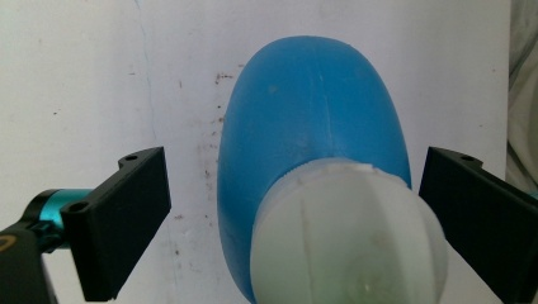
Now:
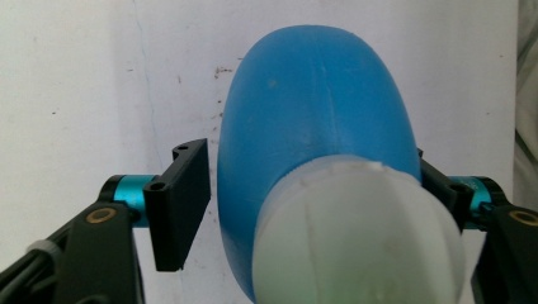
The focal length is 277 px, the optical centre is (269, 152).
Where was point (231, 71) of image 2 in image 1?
[232, 78]
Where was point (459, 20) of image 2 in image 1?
[454, 35]
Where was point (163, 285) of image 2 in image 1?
[156, 288]
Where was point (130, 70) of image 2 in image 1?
[132, 73]
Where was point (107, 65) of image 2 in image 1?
[109, 68]
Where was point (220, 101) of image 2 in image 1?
[219, 107]
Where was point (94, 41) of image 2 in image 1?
[98, 44]
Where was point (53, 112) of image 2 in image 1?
[55, 112]
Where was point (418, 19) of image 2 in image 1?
[414, 33]
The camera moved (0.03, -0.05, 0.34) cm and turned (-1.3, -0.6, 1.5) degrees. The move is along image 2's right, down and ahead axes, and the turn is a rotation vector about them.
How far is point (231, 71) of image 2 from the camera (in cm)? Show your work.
In image 1: (232, 78)
Lens distortion: small
Corrected for the turn = (232, 78) rotated by (1.3, 0.6, -1.5) degrees = (233, 72)
Disparity in x = 233 − 231 = 2 px, too small to triangulate
Estimated depth ≈ 22.0 cm
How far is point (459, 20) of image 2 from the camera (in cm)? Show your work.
In image 1: (454, 35)
Lens distortion: small
Corrected for the turn = (454, 35) rotated by (1.3, 0.6, -1.5) degrees = (457, 22)
Disparity in x = 457 − 459 = -2 px, too small to triangulate
Estimated depth ≈ 21.9 cm
